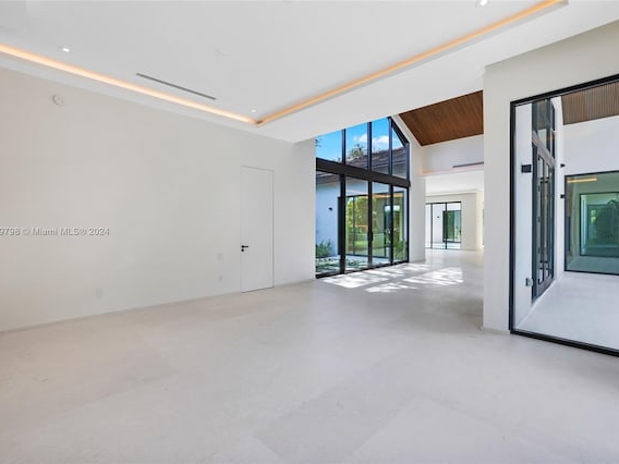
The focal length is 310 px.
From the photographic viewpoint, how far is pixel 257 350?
3293 mm

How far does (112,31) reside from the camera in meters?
3.22

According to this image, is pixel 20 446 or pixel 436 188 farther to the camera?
pixel 436 188

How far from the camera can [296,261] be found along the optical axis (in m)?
7.20

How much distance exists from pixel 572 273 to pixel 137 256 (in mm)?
10076

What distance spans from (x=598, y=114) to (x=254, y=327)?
26.5 feet

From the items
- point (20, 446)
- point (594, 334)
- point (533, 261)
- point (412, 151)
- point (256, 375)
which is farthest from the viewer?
point (412, 151)

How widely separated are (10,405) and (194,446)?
5.23 feet

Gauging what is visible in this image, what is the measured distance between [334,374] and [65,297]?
3947 millimetres

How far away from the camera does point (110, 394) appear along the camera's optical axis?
2469 millimetres

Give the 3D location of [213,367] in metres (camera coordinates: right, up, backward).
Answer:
(-0.90, -1.28, -2.91)

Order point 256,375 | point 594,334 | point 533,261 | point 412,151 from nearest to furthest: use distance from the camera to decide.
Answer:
point 256,375, point 594,334, point 533,261, point 412,151

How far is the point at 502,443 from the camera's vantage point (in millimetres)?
1818

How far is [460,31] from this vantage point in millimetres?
3123

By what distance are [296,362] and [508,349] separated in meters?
2.26

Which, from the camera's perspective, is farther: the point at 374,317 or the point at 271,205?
the point at 271,205

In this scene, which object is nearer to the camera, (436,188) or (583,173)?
(583,173)

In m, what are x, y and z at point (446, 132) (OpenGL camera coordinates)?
(4.49, 3.26, -9.89)

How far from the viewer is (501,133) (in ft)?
12.0

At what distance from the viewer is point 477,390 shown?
241 centimetres

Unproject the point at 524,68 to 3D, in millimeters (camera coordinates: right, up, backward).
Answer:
(2493, 1896, -3467)

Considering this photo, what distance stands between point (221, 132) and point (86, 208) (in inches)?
102

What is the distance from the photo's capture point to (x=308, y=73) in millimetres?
4084
